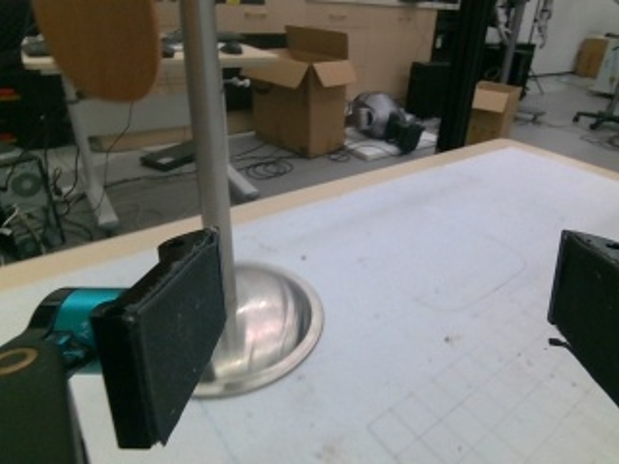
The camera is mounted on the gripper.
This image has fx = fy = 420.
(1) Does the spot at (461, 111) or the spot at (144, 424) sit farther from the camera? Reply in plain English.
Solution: the spot at (461, 111)
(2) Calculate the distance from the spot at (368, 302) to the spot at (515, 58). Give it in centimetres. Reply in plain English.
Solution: Straight line: 404cm.
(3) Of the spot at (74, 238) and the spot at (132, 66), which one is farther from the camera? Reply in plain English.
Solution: The farther one is the spot at (74, 238).
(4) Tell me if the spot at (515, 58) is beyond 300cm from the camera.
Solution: yes
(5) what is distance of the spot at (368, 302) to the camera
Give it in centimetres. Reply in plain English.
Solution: 35cm.
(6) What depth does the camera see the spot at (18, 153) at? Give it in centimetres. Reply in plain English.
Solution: Approximately 144cm.
